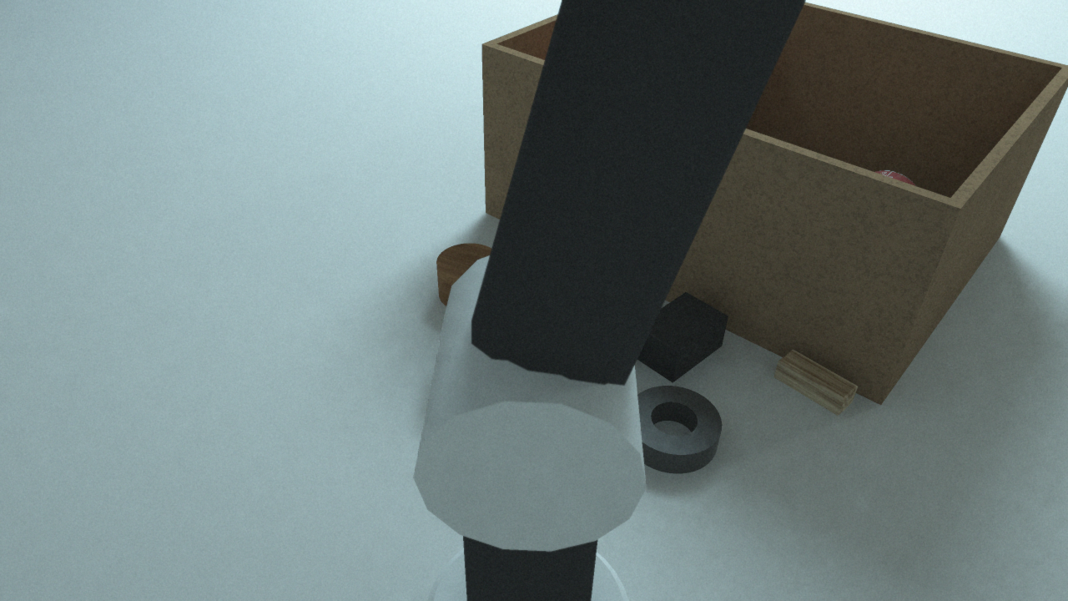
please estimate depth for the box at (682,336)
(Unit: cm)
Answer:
Roughly 60 centimeters
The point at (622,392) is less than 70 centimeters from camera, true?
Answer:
Yes
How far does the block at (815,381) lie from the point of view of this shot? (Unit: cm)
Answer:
Roughly 59 centimeters
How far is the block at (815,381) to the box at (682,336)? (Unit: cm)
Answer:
Roughly 10 centimeters
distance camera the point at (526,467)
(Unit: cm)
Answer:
Roughly 28 centimeters
